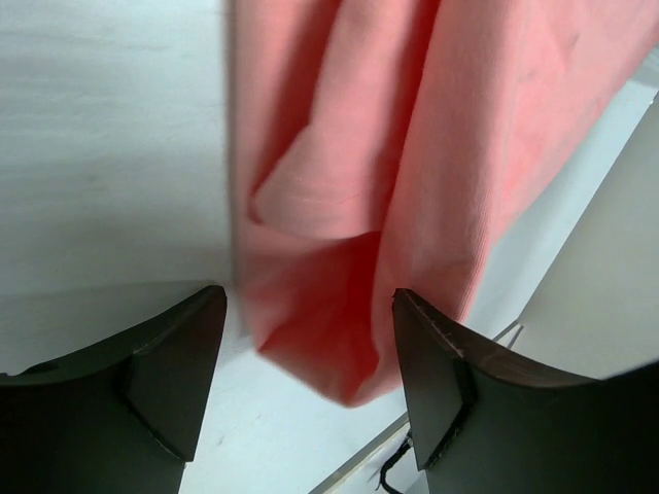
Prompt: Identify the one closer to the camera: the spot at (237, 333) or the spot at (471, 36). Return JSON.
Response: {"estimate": "spot at (471, 36)"}

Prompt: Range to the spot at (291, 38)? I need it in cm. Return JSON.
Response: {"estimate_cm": 11.3}

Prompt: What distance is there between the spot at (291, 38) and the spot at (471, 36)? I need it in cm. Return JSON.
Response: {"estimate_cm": 5.2}

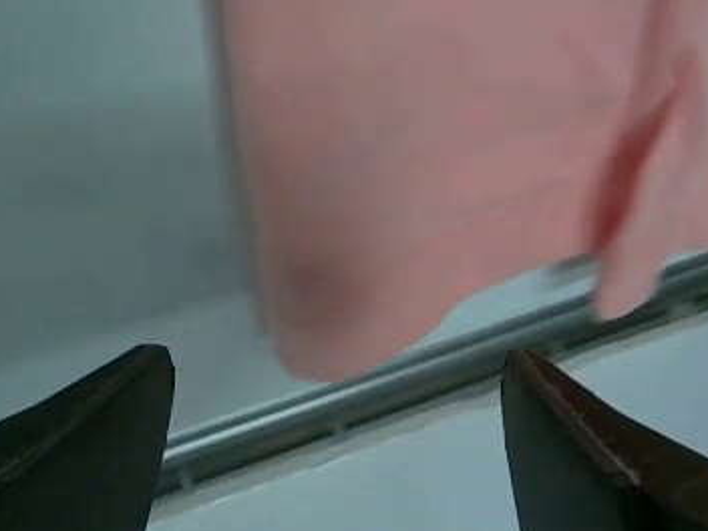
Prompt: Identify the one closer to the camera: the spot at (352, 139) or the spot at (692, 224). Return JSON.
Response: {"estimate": "spot at (352, 139)"}

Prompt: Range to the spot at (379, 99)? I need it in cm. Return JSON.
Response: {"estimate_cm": 18.4}

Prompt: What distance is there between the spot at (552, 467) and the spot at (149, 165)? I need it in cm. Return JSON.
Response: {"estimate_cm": 10.6}

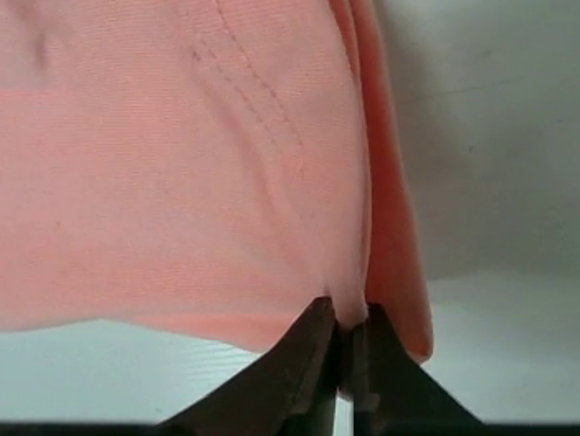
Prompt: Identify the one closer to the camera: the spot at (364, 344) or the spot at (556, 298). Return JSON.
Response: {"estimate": "spot at (364, 344)"}

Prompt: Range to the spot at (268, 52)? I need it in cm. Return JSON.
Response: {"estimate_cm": 12.8}

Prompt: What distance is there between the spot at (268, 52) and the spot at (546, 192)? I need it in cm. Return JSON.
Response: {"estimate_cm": 6.6}

